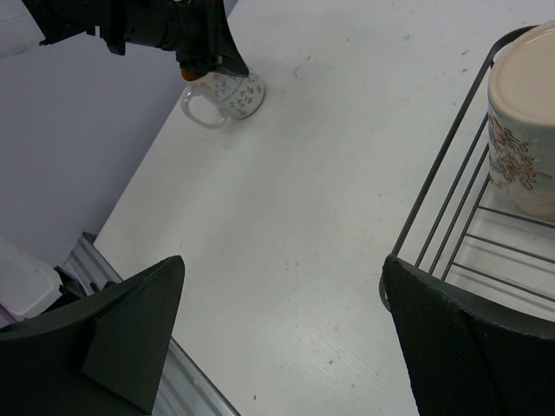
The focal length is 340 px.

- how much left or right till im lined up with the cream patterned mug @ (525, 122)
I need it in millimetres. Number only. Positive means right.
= 140
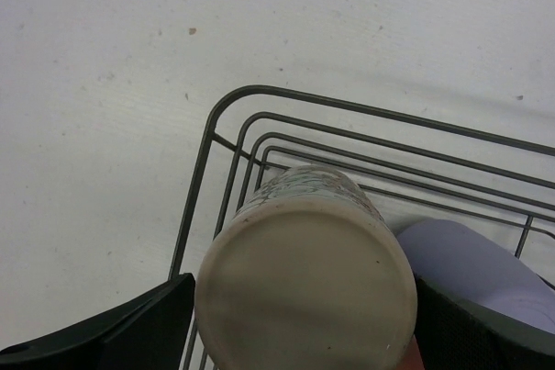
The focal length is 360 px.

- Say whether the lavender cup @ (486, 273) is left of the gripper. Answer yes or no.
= No
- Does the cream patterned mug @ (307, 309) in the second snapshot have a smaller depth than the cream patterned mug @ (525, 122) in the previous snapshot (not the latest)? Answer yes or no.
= Yes
